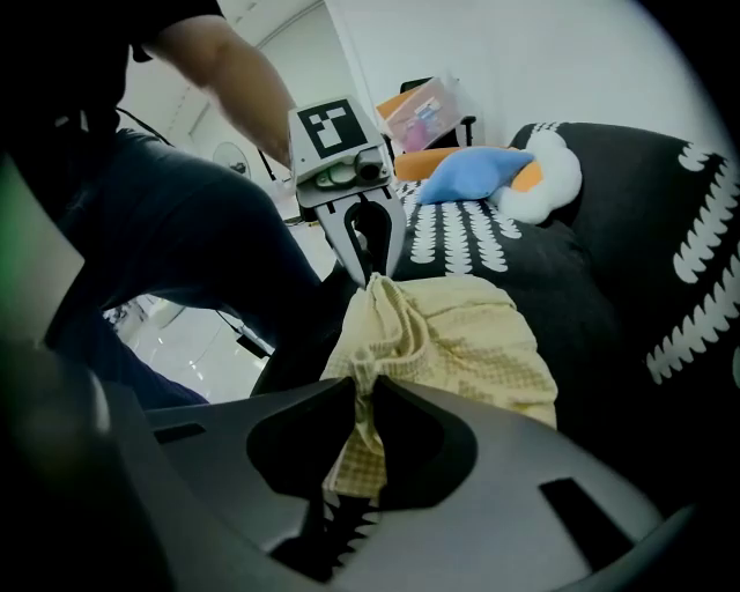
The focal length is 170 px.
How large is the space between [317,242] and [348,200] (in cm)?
150.3

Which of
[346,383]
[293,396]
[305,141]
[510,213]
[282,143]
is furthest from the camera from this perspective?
[510,213]

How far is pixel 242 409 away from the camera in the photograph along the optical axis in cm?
4.9

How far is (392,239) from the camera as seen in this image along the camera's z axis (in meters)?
0.19

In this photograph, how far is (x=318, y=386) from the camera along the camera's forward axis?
8.4 cm

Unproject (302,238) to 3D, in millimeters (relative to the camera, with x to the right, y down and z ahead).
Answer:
(-702, -570, 1727)

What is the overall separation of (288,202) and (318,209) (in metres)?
2.23

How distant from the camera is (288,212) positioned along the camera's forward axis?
1998 millimetres

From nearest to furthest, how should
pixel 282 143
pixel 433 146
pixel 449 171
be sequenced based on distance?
pixel 282 143
pixel 449 171
pixel 433 146

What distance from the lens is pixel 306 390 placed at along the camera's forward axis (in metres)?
0.08

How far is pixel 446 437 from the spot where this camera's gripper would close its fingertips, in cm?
7.0

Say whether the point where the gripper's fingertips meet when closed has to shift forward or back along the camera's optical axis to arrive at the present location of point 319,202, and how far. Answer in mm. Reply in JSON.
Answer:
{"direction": "forward", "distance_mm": 60}

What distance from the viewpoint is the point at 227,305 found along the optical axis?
0.852 feet

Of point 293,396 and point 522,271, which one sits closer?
point 293,396

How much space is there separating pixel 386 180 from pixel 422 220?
0.29 meters

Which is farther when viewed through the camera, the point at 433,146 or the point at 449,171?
the point at 433,146

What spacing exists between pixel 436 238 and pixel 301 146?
31.1cm

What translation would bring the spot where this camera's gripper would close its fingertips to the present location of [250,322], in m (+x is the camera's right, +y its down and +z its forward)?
(-0.224, 0.004, 0.193)

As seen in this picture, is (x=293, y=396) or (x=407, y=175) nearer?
(x=293, y=396)

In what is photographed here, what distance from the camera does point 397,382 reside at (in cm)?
9.4

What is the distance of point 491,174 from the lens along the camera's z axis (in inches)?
14.13

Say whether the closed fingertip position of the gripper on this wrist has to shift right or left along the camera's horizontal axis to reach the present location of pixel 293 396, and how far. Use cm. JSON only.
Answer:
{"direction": "left", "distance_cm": 2.8}

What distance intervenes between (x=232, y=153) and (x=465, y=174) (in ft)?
10.83

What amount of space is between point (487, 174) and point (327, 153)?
46.5 centimetres

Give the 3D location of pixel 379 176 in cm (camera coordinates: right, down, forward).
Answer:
(1.1, -12.5, 16.6)

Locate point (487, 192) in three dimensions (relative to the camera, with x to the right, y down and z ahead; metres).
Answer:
(0.325, -0.276, 0.387)

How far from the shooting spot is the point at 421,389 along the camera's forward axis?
0.08m
